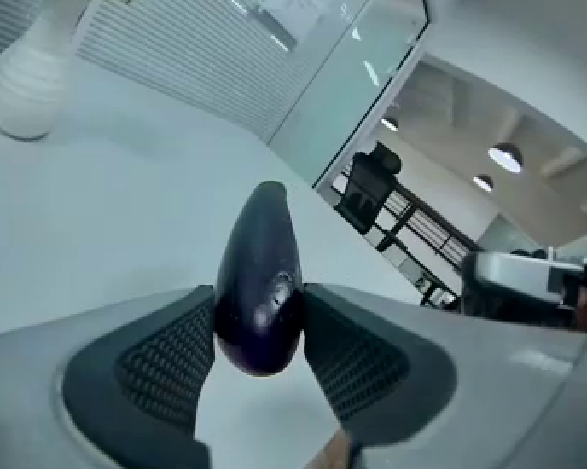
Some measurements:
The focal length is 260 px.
Prompt: What depth does the camera see the eggplant at [258, 278] at? Round it. Write numbers in words.
Response: eleven centimetres

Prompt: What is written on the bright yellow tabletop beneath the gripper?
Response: The tabletop isn't bright yellow; it is a pale white or light grey, and no writing is visible on it.

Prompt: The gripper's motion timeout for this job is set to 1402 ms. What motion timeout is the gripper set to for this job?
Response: The motion timeout is set to 1402 ms.

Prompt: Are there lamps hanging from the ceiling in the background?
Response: Yes, several lit lamps hang from the ceiling in the background.

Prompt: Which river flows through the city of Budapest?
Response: The Danube

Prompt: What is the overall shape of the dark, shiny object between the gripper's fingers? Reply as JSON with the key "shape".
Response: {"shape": "elongated teardrop"}

